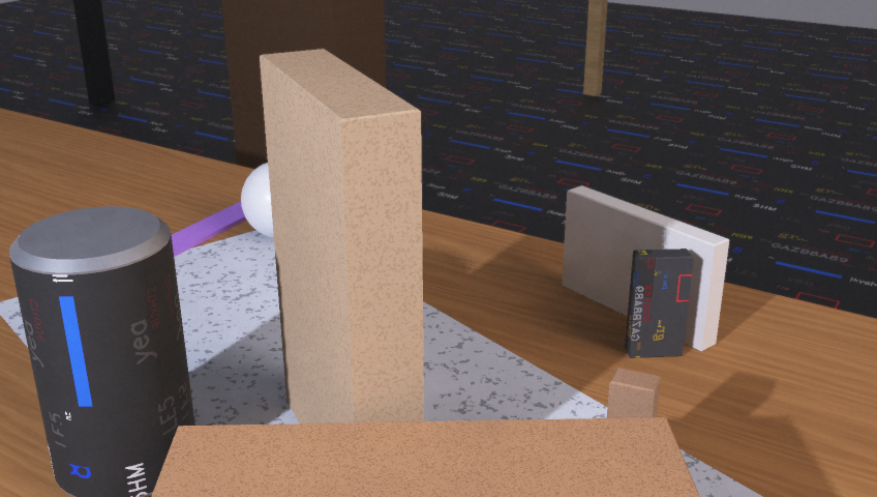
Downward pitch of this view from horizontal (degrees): 24°
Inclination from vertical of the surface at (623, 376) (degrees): 90°
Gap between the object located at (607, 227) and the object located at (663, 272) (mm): 6 mm
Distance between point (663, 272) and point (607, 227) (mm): 69 mm
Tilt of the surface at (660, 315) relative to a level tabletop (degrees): 90°
